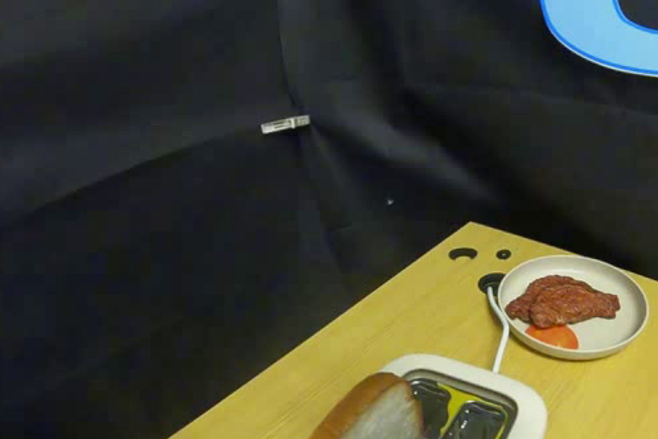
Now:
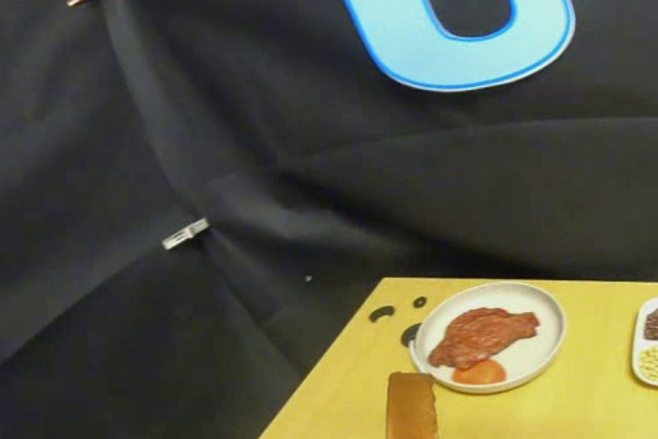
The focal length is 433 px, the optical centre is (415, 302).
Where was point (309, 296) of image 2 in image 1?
[383, 219]
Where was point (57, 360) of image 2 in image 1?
[107, 218]
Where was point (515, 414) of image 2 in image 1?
[579, 384]
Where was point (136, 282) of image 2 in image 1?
[217, 157]
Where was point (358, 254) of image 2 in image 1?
[448, 192]
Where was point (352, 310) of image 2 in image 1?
[429, 243]
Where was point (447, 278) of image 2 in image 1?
[534, 240]
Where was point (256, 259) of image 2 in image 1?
[345, 168]
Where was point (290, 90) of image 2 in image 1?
[447, 19]
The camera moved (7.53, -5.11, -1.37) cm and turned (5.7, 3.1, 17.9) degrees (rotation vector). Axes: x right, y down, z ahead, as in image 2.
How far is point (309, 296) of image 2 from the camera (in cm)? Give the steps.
In image 1: (383, 219)
Lens distortion: too large to triangulate
Estimated depth ≈ 95.6 cm
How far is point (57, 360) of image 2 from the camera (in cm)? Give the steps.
In image 1: (107, 218)
Lens distortion: too large to triangulate
Estimated depth ≈ 56.5 cm
